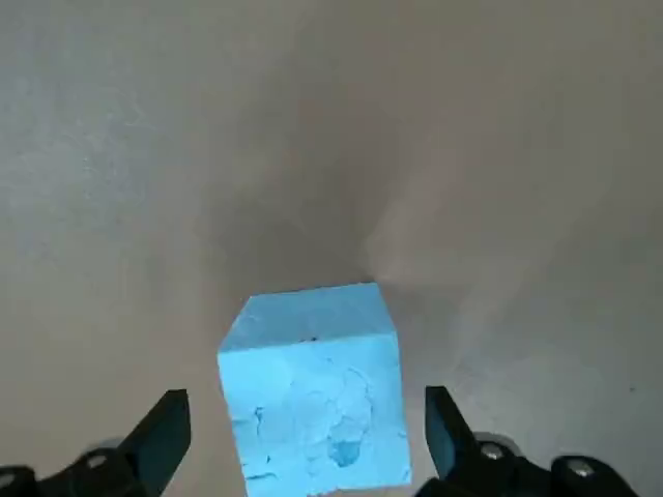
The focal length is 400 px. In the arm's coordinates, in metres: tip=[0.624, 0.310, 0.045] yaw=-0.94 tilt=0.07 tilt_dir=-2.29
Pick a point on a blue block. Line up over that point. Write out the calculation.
Blue block: at (317, 413)
Spot straight below the gripper: (310, 390)
Offset right in the image ≈ 0.003 m
Offset up in the image ≈ 0.004 m
Image right, in the arm's axes = (cos(yaw), sin(yaw)) = (cos(-0.94), sin(-0.94)) = (0.590, -0.808)
Image up, in the arm's axes = (-sin(yaw), cos(yaw)) = (0.808, 0.590)
Move = offset right × image right + offset up × image up = 0.003 × (0.590, -0.808) + 0.004 × (0.808, 0.590) = (0.005, 0.000) m
New position = tip + move = (0.624, 0.310) + (0.005, 0.000) = (0.629, 0.310) m
Length of the move = √(0.005² + 0.000²) = 0.005 m
Lined up before moving (within 0.02 m)? 0.005 < 0.02, so yes
